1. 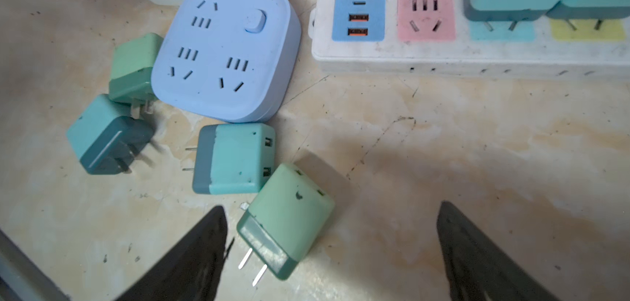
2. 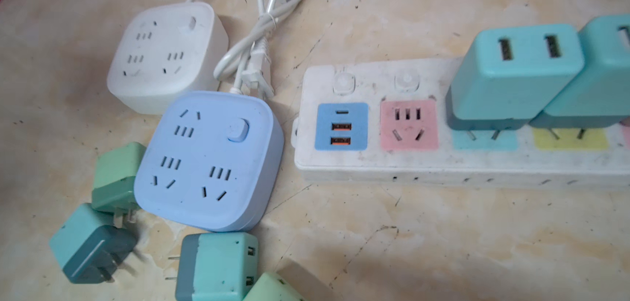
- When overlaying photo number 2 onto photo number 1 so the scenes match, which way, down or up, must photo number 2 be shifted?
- Up.
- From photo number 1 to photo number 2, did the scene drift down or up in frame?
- Down.
